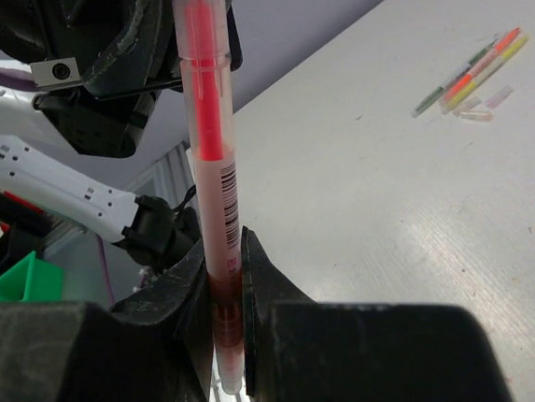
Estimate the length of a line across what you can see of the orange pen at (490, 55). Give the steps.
Actual span ≈ 14.0 cm
Edge pixels: (445, 101), (518, 28)
Span in pixels = √((518 - 445)² + (101 - 28)²) = 103 px
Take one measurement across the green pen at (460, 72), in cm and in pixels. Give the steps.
Actual span ≈ 15.4 cm
Edge pixels: (412, 116), (495, 40)
Span in pixels = √((495 - 412)² + (116 - 40)²) = 113 px
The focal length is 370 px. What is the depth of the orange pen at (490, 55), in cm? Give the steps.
Depth = focal length × actual span / span in pixels = 370 × 14.0 / 103 = 50.3 cm
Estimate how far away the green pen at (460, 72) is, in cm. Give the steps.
Depth = focal length × actual span / span in pixels = 370 × 15.4 / 113 = 50.4 cm
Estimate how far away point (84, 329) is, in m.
0.032
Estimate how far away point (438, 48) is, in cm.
55.6
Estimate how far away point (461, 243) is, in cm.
39.9
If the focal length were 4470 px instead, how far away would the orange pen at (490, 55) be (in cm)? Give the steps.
Depth = focal length × actual span / span in pixels = 4470 × 14.0 / 103 = 607.6 cm
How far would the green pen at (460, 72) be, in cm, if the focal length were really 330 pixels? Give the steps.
Depth = focal length × actual span / span in pixels = 330 × 15.4 / 113 = 45.0 cm
